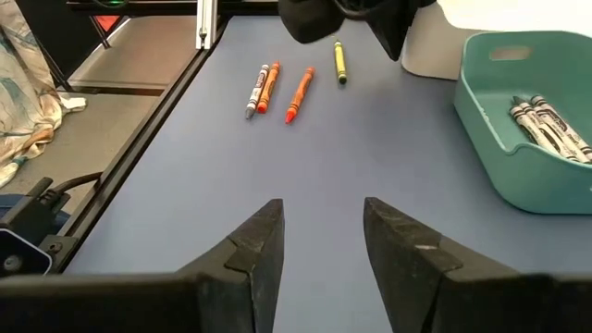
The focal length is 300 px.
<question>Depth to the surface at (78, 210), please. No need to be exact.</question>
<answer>9 in</answer>
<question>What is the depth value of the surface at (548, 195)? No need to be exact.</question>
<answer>7 in</answer>
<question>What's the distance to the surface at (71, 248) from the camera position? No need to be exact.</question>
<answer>8 in</answer>
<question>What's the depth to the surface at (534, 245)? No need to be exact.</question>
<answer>7 in</answer>
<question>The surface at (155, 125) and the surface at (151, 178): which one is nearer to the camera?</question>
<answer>the surface at (151, 178)</answer>
